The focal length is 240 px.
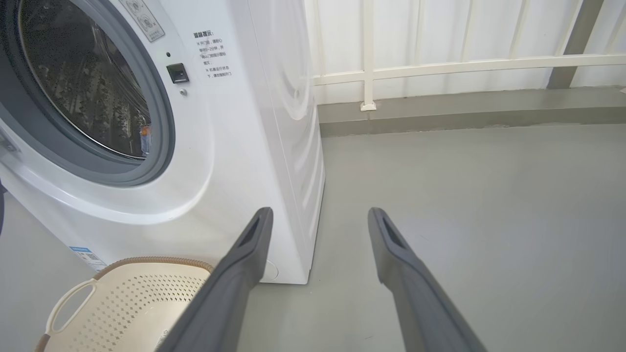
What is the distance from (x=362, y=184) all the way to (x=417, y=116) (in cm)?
41.4

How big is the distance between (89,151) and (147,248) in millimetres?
208

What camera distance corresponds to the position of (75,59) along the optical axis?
0.472 m

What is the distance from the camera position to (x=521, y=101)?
3.037 ft

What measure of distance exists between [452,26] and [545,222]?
2.339 feet

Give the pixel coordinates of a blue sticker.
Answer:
(85,254)

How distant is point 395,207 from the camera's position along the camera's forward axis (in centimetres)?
64.5

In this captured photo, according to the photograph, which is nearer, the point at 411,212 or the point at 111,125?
the point at 111,125

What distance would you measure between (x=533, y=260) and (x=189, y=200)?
0.658 meters

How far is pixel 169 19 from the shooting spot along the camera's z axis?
0.746ft

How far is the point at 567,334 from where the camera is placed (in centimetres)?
35.1

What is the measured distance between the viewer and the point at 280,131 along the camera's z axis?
0.338 meters

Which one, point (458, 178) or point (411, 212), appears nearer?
point (411, 212)

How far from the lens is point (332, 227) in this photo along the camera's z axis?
2.020 feet

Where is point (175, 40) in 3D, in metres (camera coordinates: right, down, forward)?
(-0.143, -0.141, 0.249)

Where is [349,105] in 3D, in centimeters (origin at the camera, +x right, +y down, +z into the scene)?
(17.1, -30.9, 107.4)

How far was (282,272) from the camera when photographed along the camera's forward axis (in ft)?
1.503

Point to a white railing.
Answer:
[439, 68]

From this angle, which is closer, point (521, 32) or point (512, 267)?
point (512, 267)
